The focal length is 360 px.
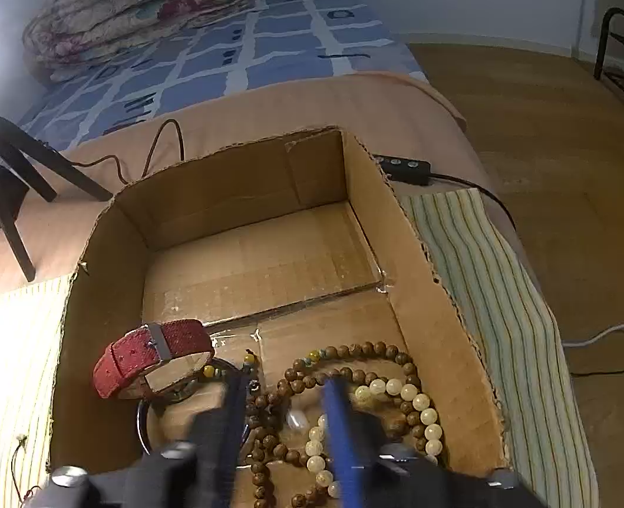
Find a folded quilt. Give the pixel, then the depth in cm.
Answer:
(148, 19), 77.4 cm

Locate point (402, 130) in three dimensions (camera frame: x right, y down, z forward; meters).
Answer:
(0.087, -0.118, 0.325)

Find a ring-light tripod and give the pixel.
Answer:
(6,223)

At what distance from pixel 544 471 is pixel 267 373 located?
0.161 m

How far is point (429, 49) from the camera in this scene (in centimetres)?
126.2

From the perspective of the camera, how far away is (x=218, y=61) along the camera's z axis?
57.6 cm

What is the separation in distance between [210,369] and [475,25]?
1687 millimetres

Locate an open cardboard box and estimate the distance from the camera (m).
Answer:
(443, 325), 0.139 m

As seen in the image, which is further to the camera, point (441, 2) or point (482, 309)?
point (441, 2)

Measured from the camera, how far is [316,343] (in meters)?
0.191

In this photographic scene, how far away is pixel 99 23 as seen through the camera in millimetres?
743

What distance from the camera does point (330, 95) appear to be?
1.251 feet

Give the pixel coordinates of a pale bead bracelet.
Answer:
(419,420)

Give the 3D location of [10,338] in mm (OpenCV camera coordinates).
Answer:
(-262, 68, 230)

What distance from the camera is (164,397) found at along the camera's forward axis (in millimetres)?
182

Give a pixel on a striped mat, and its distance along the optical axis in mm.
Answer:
[502, 290], 200 mm

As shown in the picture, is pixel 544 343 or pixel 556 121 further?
pixel 556 121

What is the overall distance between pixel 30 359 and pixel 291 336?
213 millimetres

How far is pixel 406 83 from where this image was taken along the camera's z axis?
1.271 ft

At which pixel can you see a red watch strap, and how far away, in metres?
(154,358), 0.140 metres

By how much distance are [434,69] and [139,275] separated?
1.264 m

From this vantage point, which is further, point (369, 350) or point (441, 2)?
point (441, 2)

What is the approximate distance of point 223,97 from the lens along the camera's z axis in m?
0.421
